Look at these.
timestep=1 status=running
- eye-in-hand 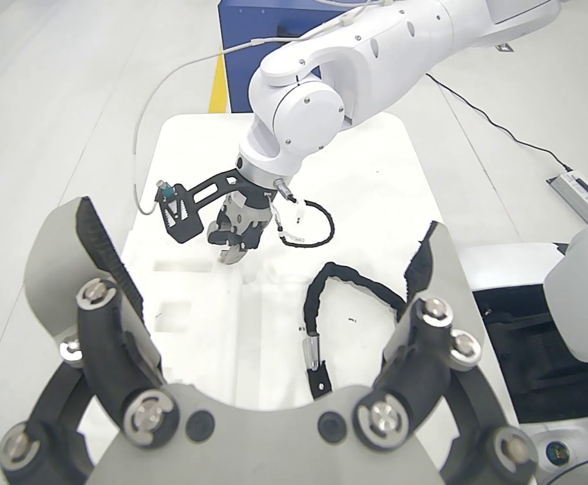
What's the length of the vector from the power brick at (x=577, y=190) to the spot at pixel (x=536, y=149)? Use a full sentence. Between the power brick at (x=577, y=190) and the spot at pixel (x=536, y=149), the distance is 1.1 ft.
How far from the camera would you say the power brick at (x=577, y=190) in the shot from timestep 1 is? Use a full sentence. In camera coordinates, the power brick at (x=577, y=190) in the shot from timestep 1 has a depth of 4.7 ft.
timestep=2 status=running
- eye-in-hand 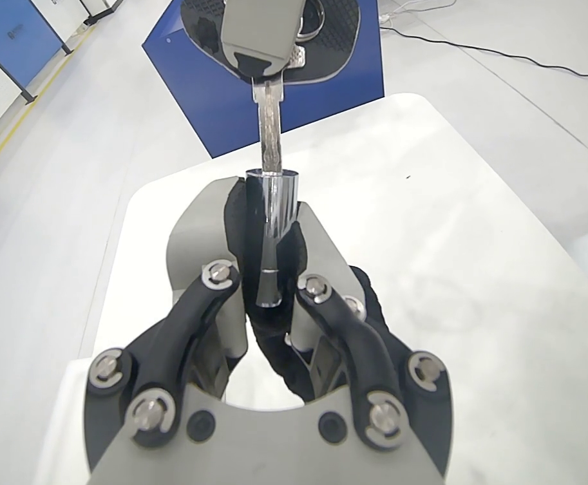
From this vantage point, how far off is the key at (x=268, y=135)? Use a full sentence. From where the picture was taken, the key at (x=268, y=135) is about 0.3 ft away.
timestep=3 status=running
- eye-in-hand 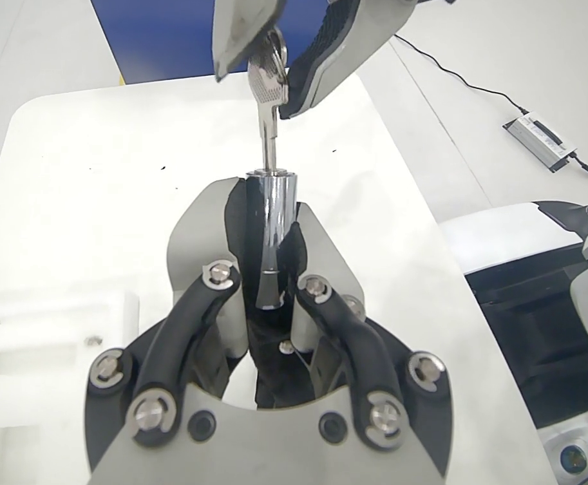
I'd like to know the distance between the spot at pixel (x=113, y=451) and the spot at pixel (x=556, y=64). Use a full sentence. The Euclidean distance from the spot at pixel (x=113, y=451) to the spot at pixel (x=556, y=64) measures 8.2 ft.
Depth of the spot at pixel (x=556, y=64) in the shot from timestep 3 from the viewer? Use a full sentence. The spot at pixel (x=556, y=64) in the shot from timestep 3 lies at roughly 5.6 ft from the camera.
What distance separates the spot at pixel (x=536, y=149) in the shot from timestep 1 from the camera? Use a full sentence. The depth of the spot at pixel (x=536, y=149) in the shot from timestep 1 is 5.4 ft.
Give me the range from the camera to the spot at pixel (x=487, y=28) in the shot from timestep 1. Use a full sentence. The image puts the spot at pixel (x=487, y=28) in the shot from timestep 1 at a depth of 1.0 ft.
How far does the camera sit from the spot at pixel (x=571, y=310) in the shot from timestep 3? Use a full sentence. The image puts the spot at pixel (x=571, y=310) in the shot from timestep 3 at a depth of 2.2 ft.
